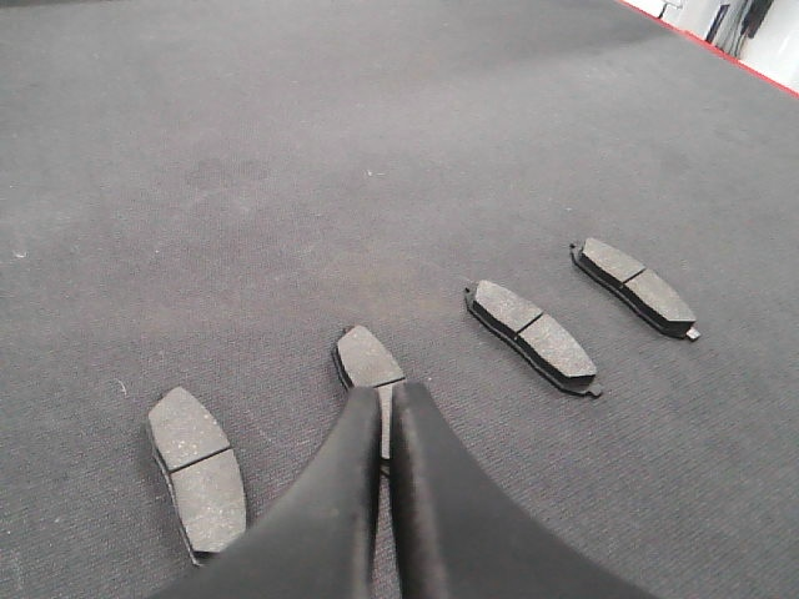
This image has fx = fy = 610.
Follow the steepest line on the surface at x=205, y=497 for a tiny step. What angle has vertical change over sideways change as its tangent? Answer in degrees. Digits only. 1
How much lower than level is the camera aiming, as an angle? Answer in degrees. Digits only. 45
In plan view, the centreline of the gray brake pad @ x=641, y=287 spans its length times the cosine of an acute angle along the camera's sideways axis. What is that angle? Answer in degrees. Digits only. 54
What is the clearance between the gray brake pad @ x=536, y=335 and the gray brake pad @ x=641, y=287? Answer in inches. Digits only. 2.8
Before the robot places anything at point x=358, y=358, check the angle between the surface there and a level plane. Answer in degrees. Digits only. 1
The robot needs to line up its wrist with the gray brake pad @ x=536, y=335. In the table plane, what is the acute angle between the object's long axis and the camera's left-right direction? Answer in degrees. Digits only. 48
